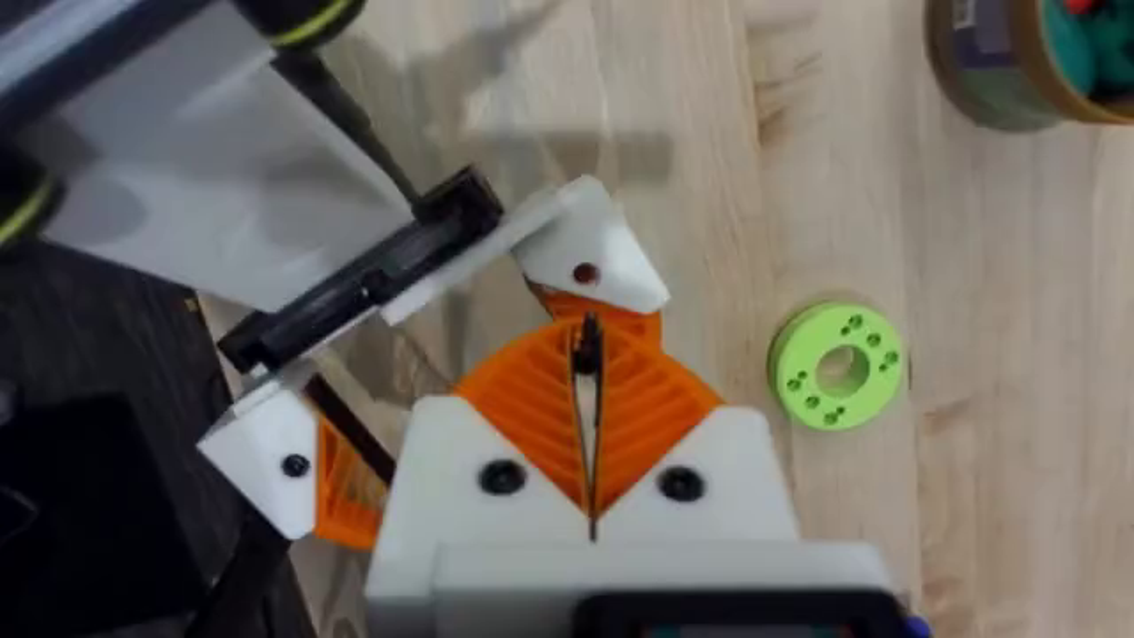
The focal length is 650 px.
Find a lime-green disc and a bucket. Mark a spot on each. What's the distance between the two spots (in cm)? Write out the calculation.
Lime-green disc: pixel (837, 362), depth ≈ 44.7 cm
Bucket: pixel (1014, 50), depth ≈ 33.5 cm
Offset in the image plane ≈ 17.7 cm
Depth offset = 44.7 - 33.5 = 11.2 cm
Straight-line distance = √(offset in the image plane² + depth offset²) = √(17.7² + 11.2²) = 20.9 cm
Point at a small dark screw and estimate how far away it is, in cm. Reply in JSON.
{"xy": [502, 475], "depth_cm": 14.1}
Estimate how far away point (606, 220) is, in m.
0.223
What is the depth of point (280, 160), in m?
0.150
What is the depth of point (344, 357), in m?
0.411
